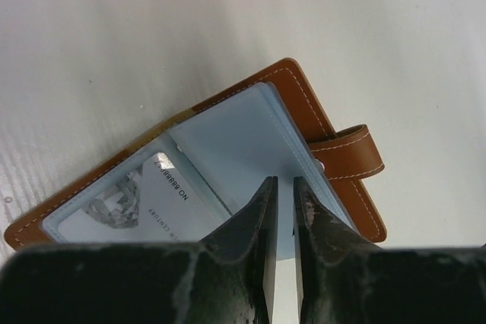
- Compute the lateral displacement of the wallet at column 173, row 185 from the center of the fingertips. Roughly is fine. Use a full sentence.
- The left/right gap between the gripper fingers and the wallet at column 173, row 185 measures 6cm left.
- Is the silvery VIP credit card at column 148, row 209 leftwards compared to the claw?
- Yes
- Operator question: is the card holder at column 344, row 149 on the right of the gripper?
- Yes
